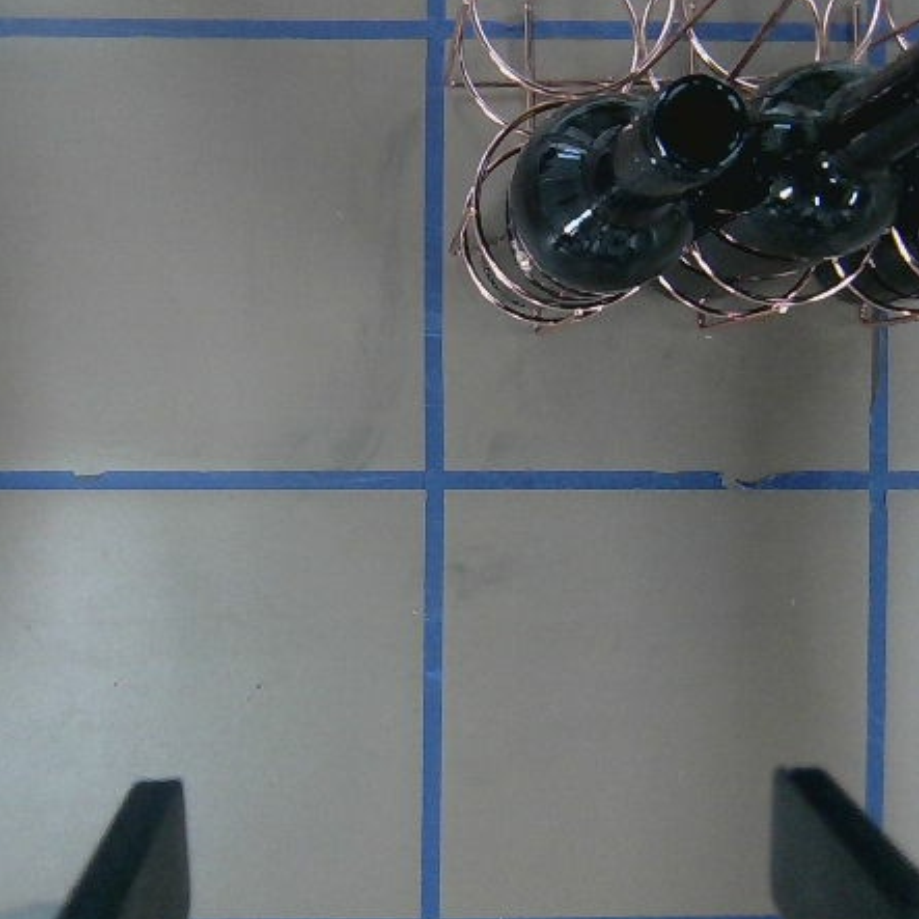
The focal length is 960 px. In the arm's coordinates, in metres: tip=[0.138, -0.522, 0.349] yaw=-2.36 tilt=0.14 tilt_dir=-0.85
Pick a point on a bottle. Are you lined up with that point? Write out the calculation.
Bottle: at (606, 175)
Where the gripper would land: (420, 580)
Offset right in the picture ≈ 0.060 m
Offset up in the picture ≈ 0.154 m
Picture right, in the arm's axes = (cos(yaw), sin(yaw)) = (cos(-2.36), sin(-2.36)) = (-0.710, -0.704)
Picture up, in the arm's axes = (-sin(yaw), cos(yaw)) = (0.704, -0.710)
Move = offset right × picture right + offset up × picture up = 0.060 × (-0.710, -0.704) + 0.154 × (0.704, -0.710) = (0.066, -0.152) m
New position = tip + move = (0.138, -0.522) + (0.066, -0.152) = (0.204, -0.674) m
Length of the move = √(0.066² + (-0.152)²) = 0.166 m
Lined up (within 0.02 m)? 0.166 ≥ 0.02, so no
